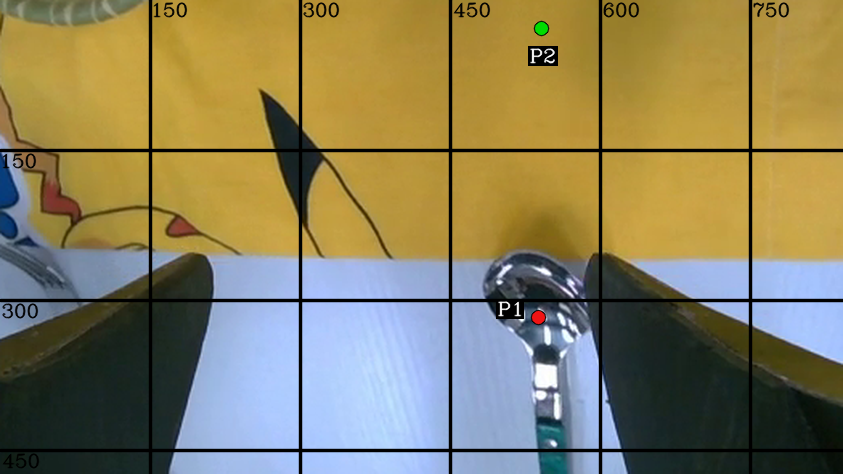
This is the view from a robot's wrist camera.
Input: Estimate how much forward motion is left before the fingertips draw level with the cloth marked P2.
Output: Approximately 8.4 cm.
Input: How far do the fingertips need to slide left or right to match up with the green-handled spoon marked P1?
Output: Right: 5.1 cm.
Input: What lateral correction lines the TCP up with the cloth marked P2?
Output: Right: 4.5 cm.
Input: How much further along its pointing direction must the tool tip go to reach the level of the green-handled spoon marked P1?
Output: Approximately 3.0 cm.
